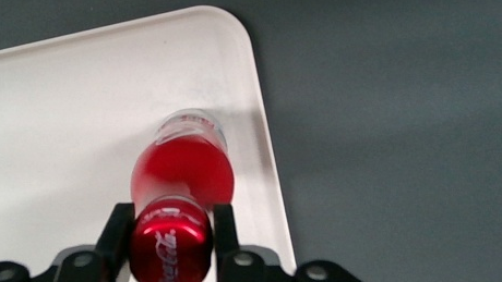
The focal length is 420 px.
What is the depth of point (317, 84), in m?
0.309
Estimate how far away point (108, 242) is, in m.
0.123
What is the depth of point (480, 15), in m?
0.302
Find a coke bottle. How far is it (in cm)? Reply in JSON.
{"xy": [182, 172], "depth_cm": 18.3}
